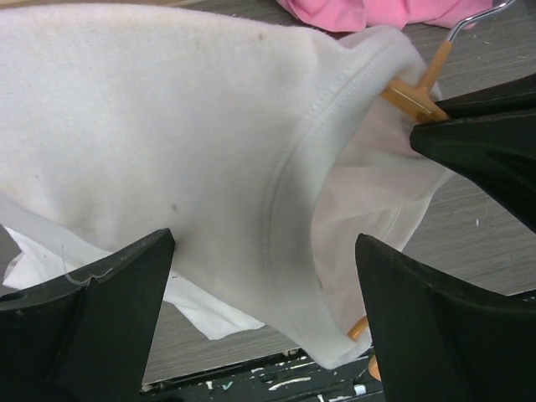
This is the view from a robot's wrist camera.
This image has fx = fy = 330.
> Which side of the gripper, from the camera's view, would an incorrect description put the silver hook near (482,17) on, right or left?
left
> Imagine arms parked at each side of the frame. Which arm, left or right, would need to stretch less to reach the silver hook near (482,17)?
right
